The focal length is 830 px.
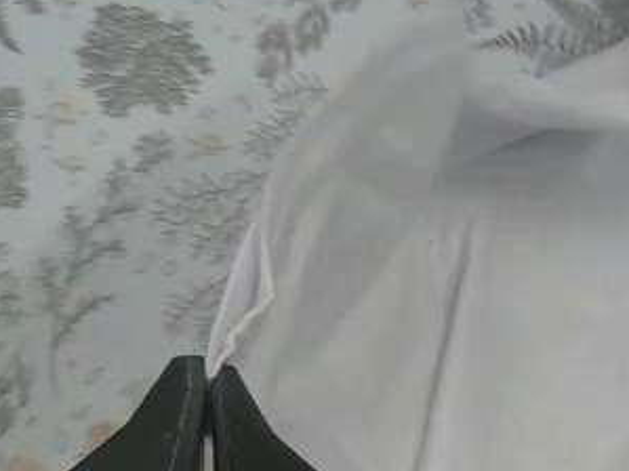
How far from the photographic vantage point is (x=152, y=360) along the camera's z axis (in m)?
0.358

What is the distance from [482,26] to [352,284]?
14.3cm

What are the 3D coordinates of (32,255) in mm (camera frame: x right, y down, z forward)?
(-127, 9, 361)

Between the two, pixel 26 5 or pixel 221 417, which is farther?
pixel 26 5

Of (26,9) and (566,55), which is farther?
(566,55)

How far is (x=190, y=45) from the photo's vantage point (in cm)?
39.2

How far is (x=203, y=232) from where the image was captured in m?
0.374

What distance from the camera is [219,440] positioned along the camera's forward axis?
4.17 inches

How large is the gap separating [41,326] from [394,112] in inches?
7.36

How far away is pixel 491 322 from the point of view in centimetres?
38.2

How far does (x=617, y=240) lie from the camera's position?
0.399 metres

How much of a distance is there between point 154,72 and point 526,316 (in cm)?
20.5

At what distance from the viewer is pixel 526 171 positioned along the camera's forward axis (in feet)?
1.309

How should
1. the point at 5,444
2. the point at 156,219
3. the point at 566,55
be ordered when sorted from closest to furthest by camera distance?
the point at 5,444, the point at 156,219, the point at 566,55

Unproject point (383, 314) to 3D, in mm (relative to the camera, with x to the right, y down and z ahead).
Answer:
(30, 36, 376)

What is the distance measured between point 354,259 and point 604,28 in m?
0.170

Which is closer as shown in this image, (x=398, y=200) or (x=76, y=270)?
(x=76, y=270)

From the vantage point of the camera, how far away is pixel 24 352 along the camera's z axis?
35.1 cm

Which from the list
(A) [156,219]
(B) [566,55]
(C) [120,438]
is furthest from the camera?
(B) [566,55]

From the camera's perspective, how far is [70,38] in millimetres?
385

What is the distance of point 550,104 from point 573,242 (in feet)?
0.216

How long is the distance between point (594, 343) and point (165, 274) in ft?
0.644

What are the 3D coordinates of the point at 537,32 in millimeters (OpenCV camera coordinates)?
(105, -97, 417)
